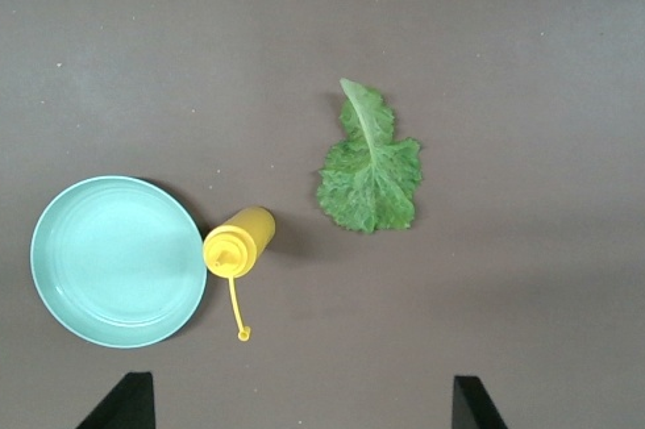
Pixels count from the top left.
Compared with the yellow squeeze bottle at column 234, row 245, which side edge of the frame is the lettuce leaf closer to, left or right?
(A) right
(B) left
Answer: A
If the yellow squeeze bottle at column 234, row 245 were spun around to face directly toward the lettuce leaf, which side of the picture would it be facing, right or left?
(A) left
(B) right
Answer: B
With pixel rows counted downward from the top edge, which has the larger row number, the yellow squeeze bottle at column 234, row 245 or the lettuce leaf?
(A) the yellow squeeze bottle
(B) the lettuce leaf
Answer: A
Sweeping a ruler's edge bottom-to-top across the picture, which object does it meet first, the yellow squeeze bottle at column 234, row 245 or the lettuce leaf?
(A) the yellow squeeze bottle
(B) the lettuce leaf
Answer: A
